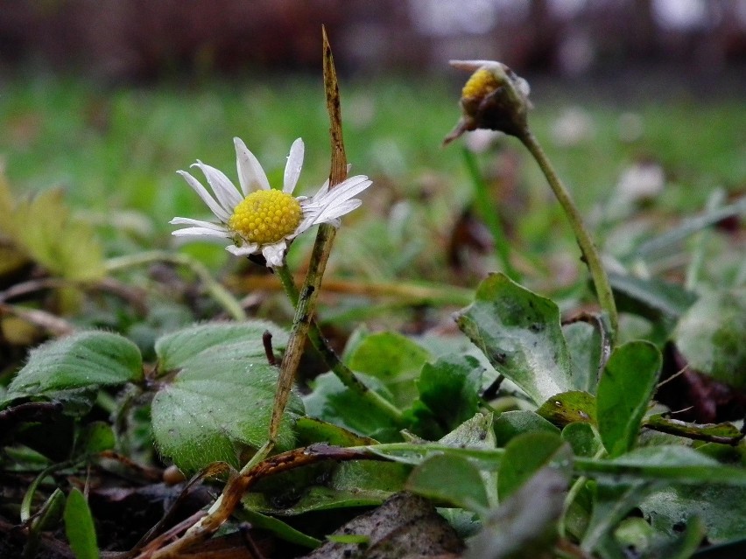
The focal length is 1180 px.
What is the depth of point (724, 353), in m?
0.141
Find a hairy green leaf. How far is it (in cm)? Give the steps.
Location: (216, 395)
Opposite edges: (197, 469), (234, 325)
Span in the image = √((234 − 197)² + (469 − 325)²) = 149 px
Physical span ≈ 1.5 cm
Depth = focal length × physical span / span in the image = 1180 × 1.5 / 149 = 11.9 cm
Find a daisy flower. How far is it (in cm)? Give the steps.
Location: (265, 206)
Opposite edges: (169, 222), (370, 184)
Span in the image = √((370 − 169)² + (222 − 184)²) = 205 px
Physical span ≈ 2.2 cm
Depth = focal length × physical span / span in the image = 1180 × 2.2 / 205 = 12.7 cm
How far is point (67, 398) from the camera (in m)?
0.126
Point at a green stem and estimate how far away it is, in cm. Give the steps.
Location: (578, 232)
Opposite edges: (527, 129), (615, 344)
Span in the image = √((615 − 527)² + (344 − 129)²) = 232 px
Physical span ≈ 2.7 cm
Depth = focal length × physical span / span in the image = 1180 × 2.7 / 232 = 13.7 cm
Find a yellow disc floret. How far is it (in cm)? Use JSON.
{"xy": [265, 217], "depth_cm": 12.3}
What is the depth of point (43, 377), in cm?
12.4
